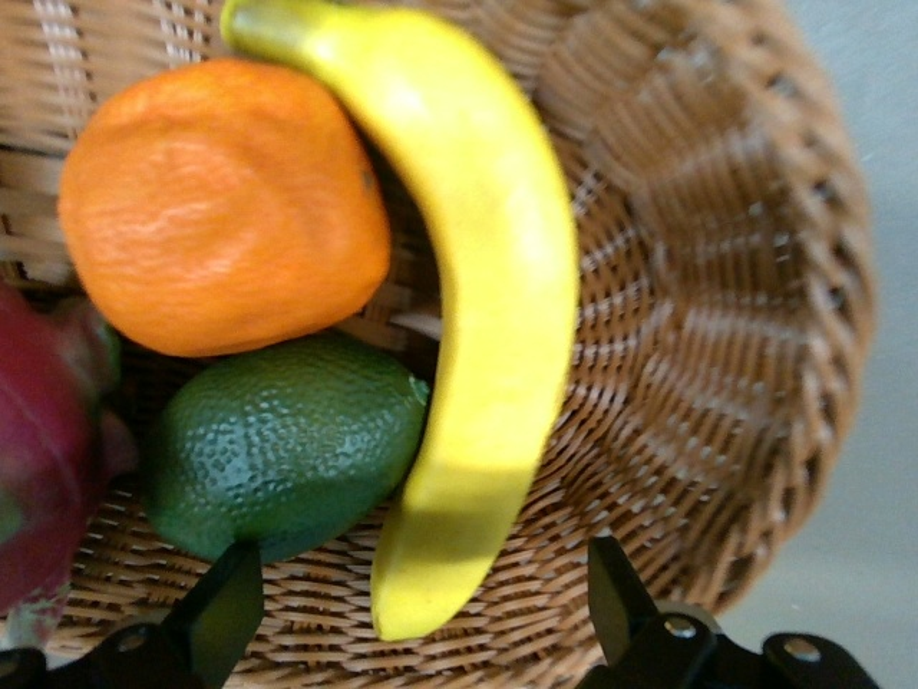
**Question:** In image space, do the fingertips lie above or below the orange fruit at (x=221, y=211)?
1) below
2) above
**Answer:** 1)

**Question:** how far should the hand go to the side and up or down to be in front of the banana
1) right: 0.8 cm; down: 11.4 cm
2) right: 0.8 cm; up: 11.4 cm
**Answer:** 2)

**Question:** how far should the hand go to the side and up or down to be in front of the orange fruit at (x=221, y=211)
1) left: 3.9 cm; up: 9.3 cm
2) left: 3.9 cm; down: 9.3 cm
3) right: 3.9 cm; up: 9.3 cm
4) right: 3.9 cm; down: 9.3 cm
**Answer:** 1)

